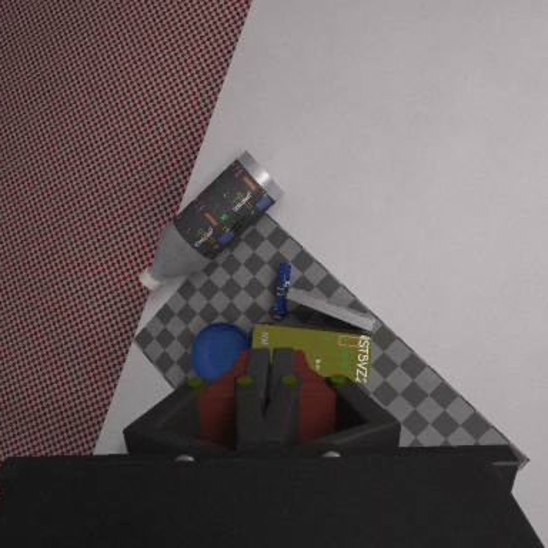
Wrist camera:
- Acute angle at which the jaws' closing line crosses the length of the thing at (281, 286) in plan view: 82 degrees
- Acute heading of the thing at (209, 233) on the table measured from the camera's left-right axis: 40 degrees
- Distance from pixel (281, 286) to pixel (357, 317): 4.3 inches
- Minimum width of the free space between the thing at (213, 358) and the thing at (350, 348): 0.2 inches
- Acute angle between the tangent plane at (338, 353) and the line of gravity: 90 degrees
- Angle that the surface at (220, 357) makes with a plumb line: 90 degrees
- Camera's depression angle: 73 degrees
